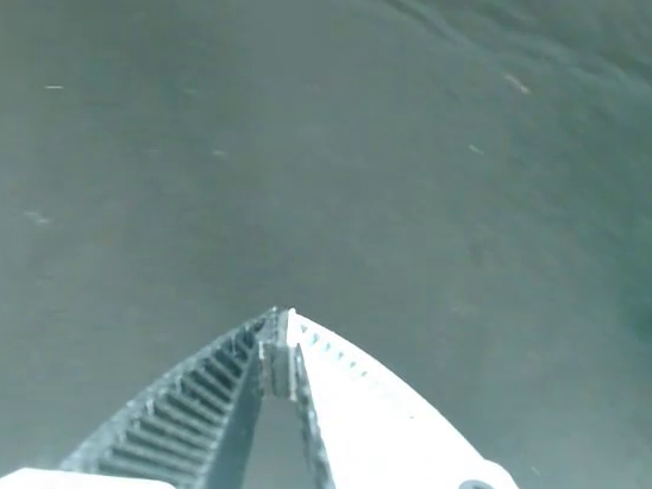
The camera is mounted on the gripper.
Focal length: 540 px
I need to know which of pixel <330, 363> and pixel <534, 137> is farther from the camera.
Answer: pixel <534, 137>
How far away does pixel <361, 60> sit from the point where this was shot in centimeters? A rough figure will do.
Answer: 22
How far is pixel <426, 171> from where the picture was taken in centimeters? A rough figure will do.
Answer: 22
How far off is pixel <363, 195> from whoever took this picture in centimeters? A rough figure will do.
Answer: 22
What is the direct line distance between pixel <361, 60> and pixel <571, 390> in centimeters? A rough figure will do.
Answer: 16
